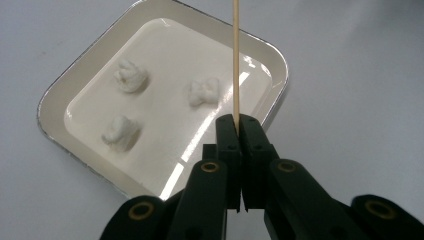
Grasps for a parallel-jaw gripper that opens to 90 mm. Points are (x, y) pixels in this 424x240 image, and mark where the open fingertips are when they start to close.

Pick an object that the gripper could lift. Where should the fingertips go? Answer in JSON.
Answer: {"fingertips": [[107, 124], [144, 148]]}

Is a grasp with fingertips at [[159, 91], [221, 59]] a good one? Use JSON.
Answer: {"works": false, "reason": "misses"}

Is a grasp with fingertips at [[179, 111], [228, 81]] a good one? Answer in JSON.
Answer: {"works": true}

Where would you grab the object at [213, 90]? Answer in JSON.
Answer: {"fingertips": [[200, 74], [207, 116]]}

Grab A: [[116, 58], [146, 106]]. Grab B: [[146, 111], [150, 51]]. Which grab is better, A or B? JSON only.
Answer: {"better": "A", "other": "slips"}

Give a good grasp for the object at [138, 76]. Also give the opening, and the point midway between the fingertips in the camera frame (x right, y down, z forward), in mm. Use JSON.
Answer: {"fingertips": [[108, 95], [158, 66]], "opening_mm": 47, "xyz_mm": [-64, -33, 177]}

